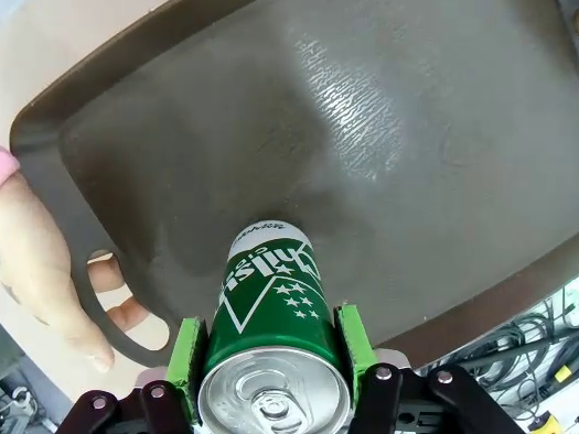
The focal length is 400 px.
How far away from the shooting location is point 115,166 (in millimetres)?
226

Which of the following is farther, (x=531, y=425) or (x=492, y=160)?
(x=531, y=425)

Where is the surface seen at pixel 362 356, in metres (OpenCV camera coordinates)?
(0.022, 0.042, 0.114)

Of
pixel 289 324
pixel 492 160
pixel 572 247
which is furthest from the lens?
pixel 572 247

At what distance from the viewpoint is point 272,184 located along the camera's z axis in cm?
23.8

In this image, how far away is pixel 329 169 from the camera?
236 mm

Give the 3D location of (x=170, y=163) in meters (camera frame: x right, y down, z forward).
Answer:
(-0.071, -0.032, 0.228)

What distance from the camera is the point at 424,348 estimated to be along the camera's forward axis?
10.63 inches

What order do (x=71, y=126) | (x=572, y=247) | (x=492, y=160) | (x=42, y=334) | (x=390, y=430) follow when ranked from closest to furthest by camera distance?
(x=390, y=430) < (x=71, y=126) < (x=492, y=160) < (x=572, y=247) < (x=42, y=334)

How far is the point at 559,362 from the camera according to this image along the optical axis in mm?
791

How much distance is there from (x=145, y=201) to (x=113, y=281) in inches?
2.23

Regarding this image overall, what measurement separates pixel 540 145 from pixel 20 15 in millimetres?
533

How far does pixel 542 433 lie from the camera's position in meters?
0.77

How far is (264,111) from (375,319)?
0.17 meters

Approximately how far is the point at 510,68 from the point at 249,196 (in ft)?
0.62

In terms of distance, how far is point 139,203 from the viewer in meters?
0.24

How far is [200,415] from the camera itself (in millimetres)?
112

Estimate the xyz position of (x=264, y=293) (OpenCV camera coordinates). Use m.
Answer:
(-0.009, 0.028, 0.145)

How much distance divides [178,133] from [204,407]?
158 mm

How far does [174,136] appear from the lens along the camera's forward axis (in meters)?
0.22

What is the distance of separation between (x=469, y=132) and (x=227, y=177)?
0.15 meters

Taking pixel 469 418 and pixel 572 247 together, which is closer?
pixel 469 418

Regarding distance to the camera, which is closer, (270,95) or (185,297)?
(270,95)
